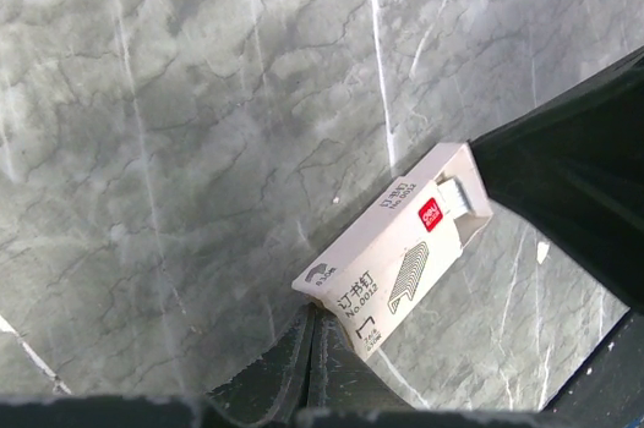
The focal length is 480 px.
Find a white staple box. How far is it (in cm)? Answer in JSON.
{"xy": [396, 248], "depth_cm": 14.3}
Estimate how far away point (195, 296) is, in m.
0.134
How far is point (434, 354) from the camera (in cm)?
18.6
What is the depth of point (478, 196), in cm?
16.1
